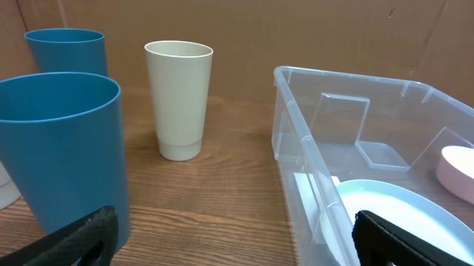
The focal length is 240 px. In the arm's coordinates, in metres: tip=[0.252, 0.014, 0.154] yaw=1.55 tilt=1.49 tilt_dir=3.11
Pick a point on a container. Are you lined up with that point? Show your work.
Container: at (366, 126)
Where the gripper would land, going straight down: below the picture
Gap right in the picture ≈ 0.258 m
Gap up in the picture ≈ 0.329 m
Picture right, in the arm's axes = (cos(yaw), sin(yaw)) = (cos(1.55), sin(1.55)) = (0.021, 1.000)
Picture up, in the arm's axes = (-sin(yaw), cos(yaw)) = (-1.000, 0.021)
Move = gap right · picture right + gap up · picture up = 0.258 · (0.021, 1.000) + 0.329 · (-1.000, 0.021) = (-0.324, 0.265) m
New position = tip + move = (0.252, 0.014) + (-0.324, 0.265) = (-0.072, 0.279) m
Distance to move = √((-0.324)² + 0.265²) = 0.419 m
Lined up (within 0.02 m)? 0.419 ≥ 0.02, so no
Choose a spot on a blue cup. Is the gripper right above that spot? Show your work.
Blue cup: at (68, 49)
Where the gripper would land, going straight down: below the picture
Gap right in the picture ≈ -0.206 m
Gap up in the picture ≈ 0.238 m
Picture right, in the arm's axes = (cos(yaw), sin(yaw)) = (cos(1.55), sin(1.55)) = (0.021, 1.000)
Picture up, in the arm's axes = (-sin(yaw), cos(yaw)) = (-1.000, 0.021)
Move = gap right · picture right + gap up · picture up = -0.206 · (0.021, 1.000) + 0.238 · (-1.000, 0.021) = (-0.242, -0.201) m
New position = tip + move = (0.252, 0.014) + (-0.242, -0.201) = (0.010, -0.187) m
Distance to move = √((-0.242)² + (-0.201)²) = 0.315 m
Lined up (within 0.02 m)? 0.315 ≥ 0.02, so no
